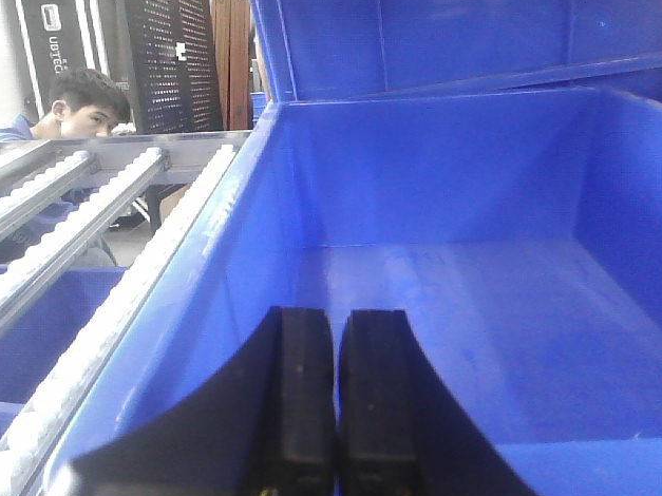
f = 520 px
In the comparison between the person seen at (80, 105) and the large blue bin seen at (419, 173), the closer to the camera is the large blue bin.
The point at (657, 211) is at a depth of 43.5 centimetres.
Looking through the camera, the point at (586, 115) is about 53.6 centimetres away.
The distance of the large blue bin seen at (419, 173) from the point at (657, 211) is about 22.1 centimetres.
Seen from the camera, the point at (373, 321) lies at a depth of 10.8 centimetres.
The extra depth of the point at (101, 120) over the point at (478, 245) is 81.7 centimetres.
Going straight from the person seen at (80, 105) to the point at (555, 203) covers 125.7 centimetres.
